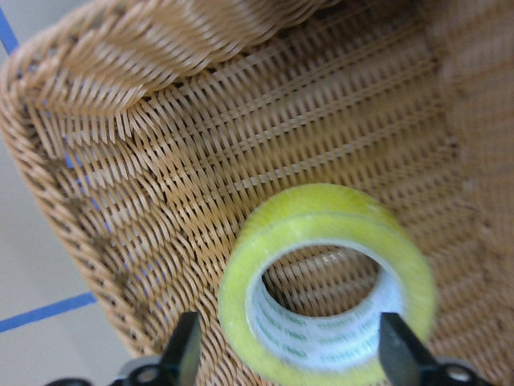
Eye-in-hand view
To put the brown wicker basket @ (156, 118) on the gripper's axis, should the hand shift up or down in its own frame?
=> Move up.
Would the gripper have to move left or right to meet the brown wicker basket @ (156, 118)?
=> I'd say left.
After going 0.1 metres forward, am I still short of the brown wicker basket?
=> No.
